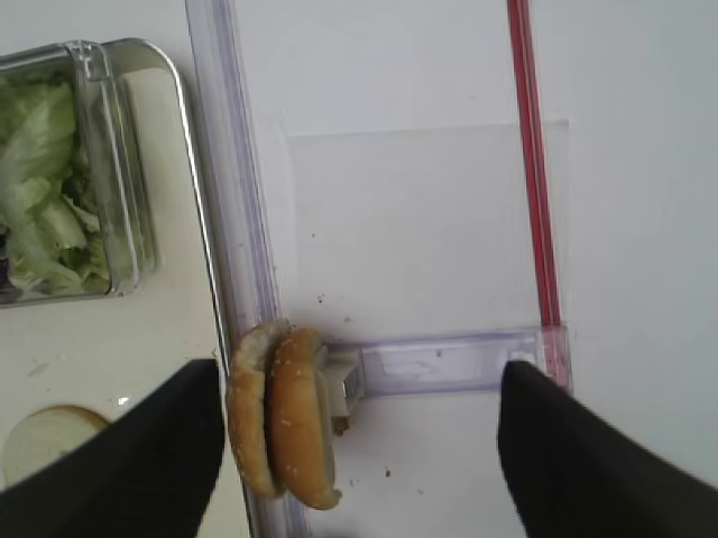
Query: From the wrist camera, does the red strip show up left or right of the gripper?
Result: Going by the photo, right.
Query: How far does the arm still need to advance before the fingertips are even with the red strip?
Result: 21.5 cm ahead.
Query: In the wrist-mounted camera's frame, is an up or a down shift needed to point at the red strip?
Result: Looks like up.
